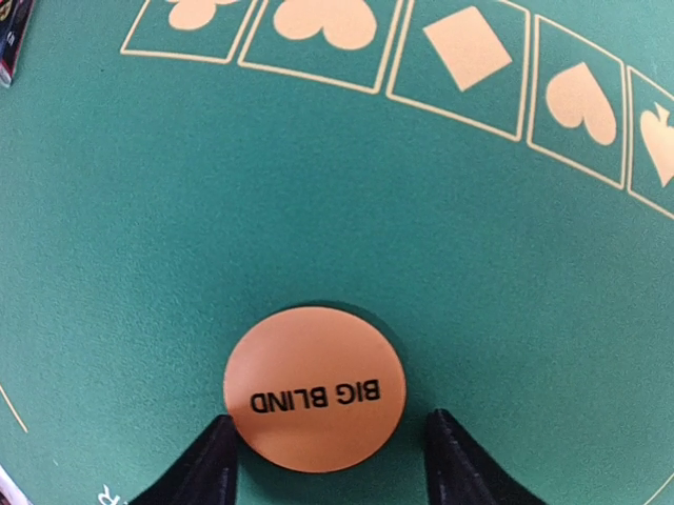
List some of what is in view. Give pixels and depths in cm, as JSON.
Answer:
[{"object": "orange button", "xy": [314, 380], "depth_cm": 8.8}]

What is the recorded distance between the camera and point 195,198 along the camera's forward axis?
96mm

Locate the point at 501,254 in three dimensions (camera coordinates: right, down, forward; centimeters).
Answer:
(4.9, 0.1, 9.5)

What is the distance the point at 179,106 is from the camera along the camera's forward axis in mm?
97

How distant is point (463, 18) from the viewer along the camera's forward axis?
0.097m

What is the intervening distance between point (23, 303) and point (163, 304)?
0.199ft

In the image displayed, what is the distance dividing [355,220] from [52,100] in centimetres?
11.7

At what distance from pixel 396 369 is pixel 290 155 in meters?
0.063

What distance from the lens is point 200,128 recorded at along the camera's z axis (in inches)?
3.79

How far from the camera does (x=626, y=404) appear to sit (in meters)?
0.094

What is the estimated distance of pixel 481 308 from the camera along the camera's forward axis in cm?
9.5

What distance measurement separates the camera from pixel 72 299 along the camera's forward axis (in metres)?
0.096

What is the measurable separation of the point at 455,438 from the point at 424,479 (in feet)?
0.057

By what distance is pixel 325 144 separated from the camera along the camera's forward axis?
0.315ft

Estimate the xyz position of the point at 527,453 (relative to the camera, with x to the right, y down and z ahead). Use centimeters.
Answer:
(6.5, 6.7, 9.4)
